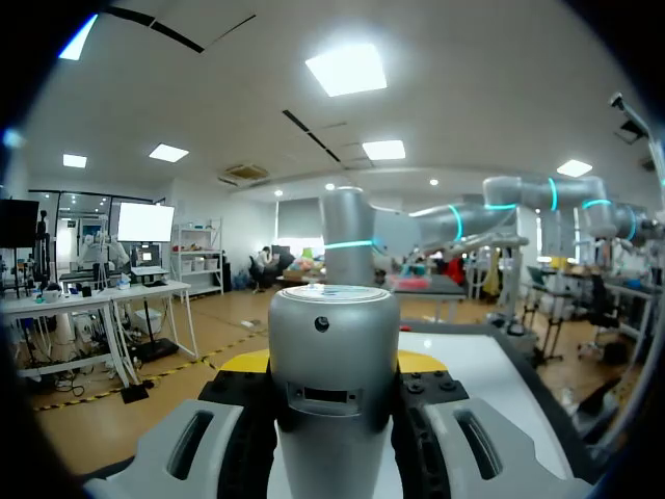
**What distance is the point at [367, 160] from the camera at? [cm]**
Approx. 362.4 cm.

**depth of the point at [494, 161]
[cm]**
Approx. 282.5 cm.

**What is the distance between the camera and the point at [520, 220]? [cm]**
Approx. 384.7 cm.

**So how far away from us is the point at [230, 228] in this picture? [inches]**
Approx. 199.4 in.

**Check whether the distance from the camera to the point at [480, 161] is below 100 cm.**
No.

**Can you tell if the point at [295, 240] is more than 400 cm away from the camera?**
Yes.

